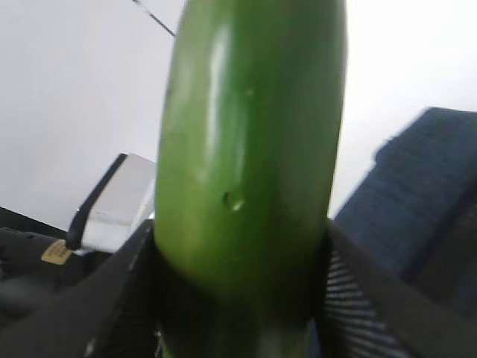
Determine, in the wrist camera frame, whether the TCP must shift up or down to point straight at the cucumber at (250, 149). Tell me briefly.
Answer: Up, as the camera sees it.
